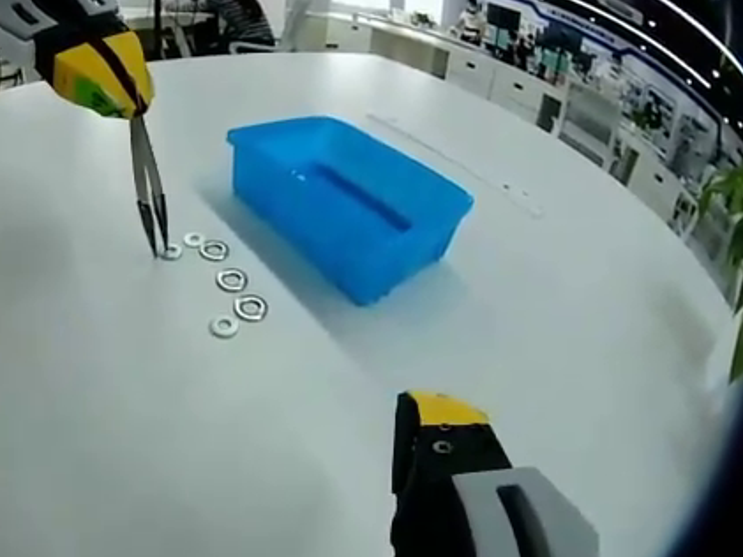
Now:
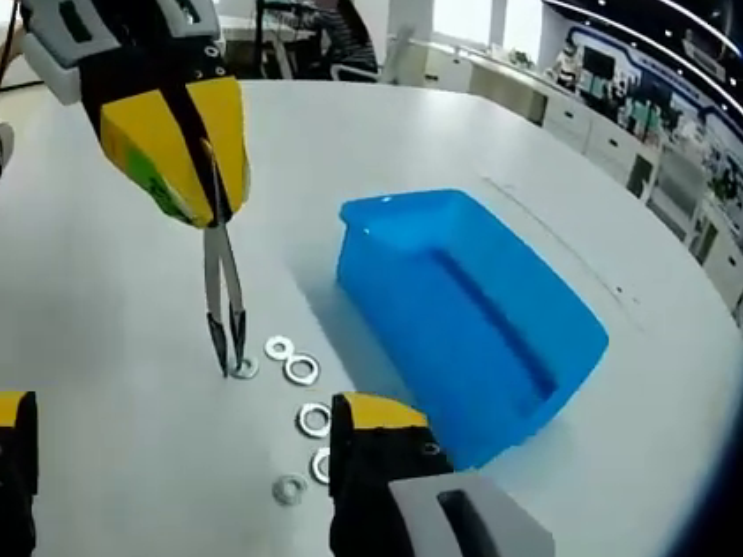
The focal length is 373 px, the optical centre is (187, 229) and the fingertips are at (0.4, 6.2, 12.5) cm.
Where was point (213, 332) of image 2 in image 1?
[143, 215]
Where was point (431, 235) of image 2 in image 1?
[312, 154]
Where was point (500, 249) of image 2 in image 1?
[369, 154]
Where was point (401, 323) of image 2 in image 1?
[286, 207]
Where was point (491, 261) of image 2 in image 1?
[364, 165]
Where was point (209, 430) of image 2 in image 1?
[149, 297]
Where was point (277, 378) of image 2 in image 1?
[196, 257]
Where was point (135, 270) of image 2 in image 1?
[69, 206]
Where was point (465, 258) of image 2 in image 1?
[343, 168]
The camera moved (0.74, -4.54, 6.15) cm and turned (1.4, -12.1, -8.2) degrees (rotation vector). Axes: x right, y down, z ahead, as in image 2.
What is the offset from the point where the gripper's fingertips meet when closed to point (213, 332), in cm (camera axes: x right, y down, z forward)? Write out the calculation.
Match in image 1: (143, 215)
Lens distortion: small
Corrected for the turn = (143, 215) rotated by (-1.4, 12.1, 8.2) degrees = (224, 224)
Shift in y = 224 − 332 = -108 px
Pixels from centre = 224 − 229 = -5 px
Depth = (focal length × move down − pixels from centre × move ahead) ÷ shift = (373 × (-4.54) − (-5) × 6.15) ÷ (-108) = (-1693.42 − (-30.75)) ÷ (-108) = -1662.67 ÷ (-108) = 15.4 cm
Right of the camera = (x − centre x) × depth ÷ focal length = (213 − 187) × 15.4 ÷ 373 = 1.1 cm
Down from the camera = (y − centre y) × depth ÷ focal length = (332 − 229) × 15.4 ÷ 373 = 4.3 cm
Offset = (right, down, depth) − fingertips = (1.1, 4.3, 15.4) − (0.4, 6.2, 12.5) = (0.7, -1.9, 2.9) cm
Between the fingers? no
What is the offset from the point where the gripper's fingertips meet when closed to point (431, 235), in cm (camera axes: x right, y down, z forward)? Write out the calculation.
Match in image 1: (312, 154)
Lens distortion: too large to triangulate
Estimated depth ≈ 23.7 cm
Right of the camera ≈ 18.3 cm
Down from the camera ≈ 0.4 cm
Offset = (right, down, depth) − fingertips = (18.3, 0.4, 23.7) − (0.4, 6.2, 12.5) = (17.9, -5.8, 11.2) cm
Between the fingers? no
